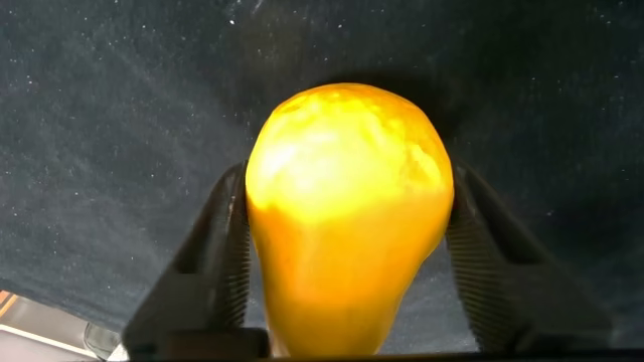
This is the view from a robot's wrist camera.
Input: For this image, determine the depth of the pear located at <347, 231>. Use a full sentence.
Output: From the viewpoint of this photo, the pear located at <347, 231> is 3.3 inches away.
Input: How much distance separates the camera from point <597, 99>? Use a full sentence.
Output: The photo places point <597, 99> at a depth of 4.4 inches.
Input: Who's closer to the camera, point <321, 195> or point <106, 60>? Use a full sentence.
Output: The nearer to the camera, of point <321, 195> and point <106, 60>, is point <321, 195>.
